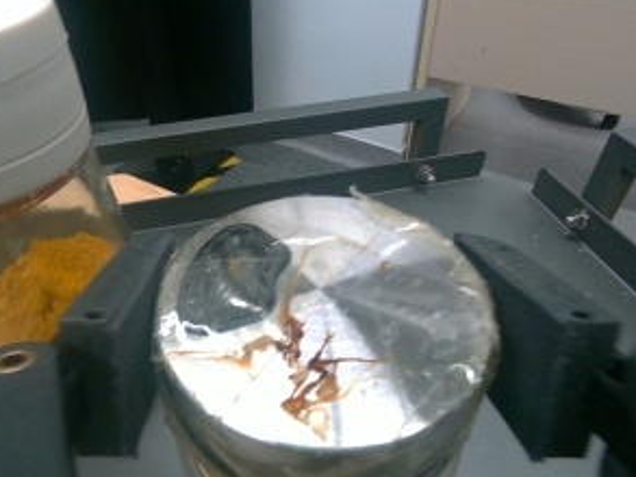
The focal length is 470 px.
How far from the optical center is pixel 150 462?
0.533 ft

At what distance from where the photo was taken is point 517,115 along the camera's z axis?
6.677 ft

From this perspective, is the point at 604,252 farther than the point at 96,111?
No

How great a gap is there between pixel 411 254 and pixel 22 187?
0.079 meters

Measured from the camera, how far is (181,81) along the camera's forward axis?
4.607ft

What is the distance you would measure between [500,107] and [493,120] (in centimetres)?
12.7

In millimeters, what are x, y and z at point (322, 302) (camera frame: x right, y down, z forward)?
(1, 10, 78)

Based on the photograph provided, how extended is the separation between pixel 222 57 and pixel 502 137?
3.747 ft

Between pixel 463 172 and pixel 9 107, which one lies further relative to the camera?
pixel 463 172

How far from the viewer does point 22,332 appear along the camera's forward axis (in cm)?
9.1

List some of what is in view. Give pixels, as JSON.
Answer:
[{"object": "torn foil seal", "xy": [328, 321]}]

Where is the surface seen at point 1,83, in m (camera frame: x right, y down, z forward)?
(-0.058, -0.029, 0.081)

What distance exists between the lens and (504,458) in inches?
6.60

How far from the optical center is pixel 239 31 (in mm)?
1287

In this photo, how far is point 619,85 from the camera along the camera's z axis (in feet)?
4.390

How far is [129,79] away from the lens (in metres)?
1.395

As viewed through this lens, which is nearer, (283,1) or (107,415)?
(107,415)

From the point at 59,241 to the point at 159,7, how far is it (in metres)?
1.367
